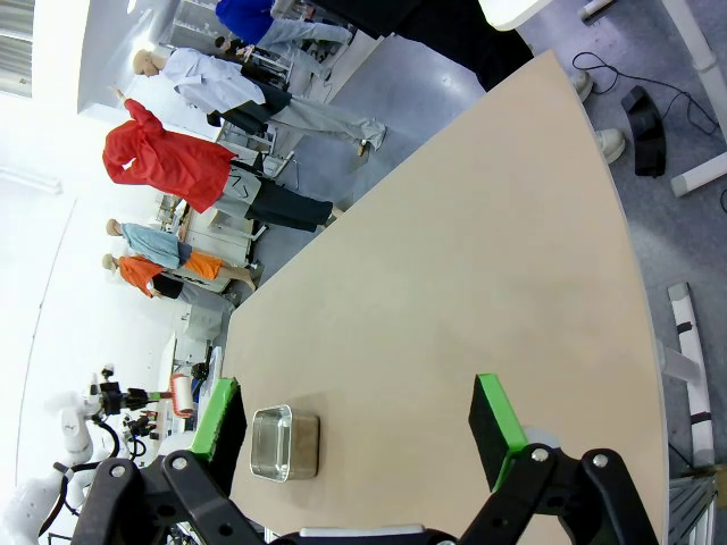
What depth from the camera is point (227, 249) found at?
4.575m

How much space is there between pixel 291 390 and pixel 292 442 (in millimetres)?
180

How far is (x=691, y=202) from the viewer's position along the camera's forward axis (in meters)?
0.902

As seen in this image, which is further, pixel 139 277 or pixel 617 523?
pixel 139 277

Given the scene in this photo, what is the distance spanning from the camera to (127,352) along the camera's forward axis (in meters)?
4.070

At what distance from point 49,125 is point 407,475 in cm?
533.4

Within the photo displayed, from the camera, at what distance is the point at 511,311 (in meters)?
0.385

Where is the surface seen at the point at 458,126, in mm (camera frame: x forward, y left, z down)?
(530, -129, -210)

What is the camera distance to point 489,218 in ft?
1.456

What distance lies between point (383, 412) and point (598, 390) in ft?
0.952

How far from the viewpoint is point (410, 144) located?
2.301m

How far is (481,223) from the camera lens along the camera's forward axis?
45.4 centimetres

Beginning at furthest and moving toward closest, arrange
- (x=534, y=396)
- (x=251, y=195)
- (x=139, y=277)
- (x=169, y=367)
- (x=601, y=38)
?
(x=139, y=277), (x=169, y=367), (x=251, y=195), (x=601, y=38), (x=534, y=396)

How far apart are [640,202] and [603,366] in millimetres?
1063

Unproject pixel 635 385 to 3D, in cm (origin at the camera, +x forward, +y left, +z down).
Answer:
(25.9, -20.7, 8.1)

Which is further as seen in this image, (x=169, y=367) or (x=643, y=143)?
(x=169, y=367)

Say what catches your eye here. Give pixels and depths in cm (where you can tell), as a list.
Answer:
- pan [284,442]
- table [454,251]: 47.8 cm

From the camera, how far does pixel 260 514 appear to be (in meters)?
0.742
